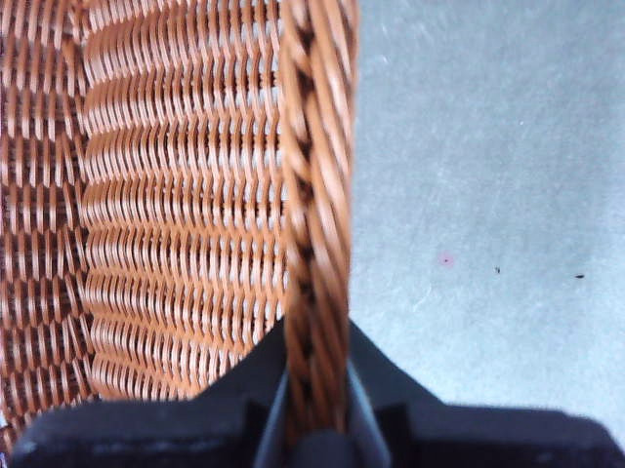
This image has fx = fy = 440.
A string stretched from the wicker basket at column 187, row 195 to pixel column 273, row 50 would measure 7.0 cm.
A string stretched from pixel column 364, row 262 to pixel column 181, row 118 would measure 21.6 cm.
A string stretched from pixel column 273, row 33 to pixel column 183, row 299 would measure 11.4 cm.
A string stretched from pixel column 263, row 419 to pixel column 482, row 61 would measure 35.7 cm.
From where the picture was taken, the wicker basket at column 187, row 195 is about 18.8 cm away.
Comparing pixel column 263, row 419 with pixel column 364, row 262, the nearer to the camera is pixel column 263, row 419.
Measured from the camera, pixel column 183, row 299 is 19.1 cm away.
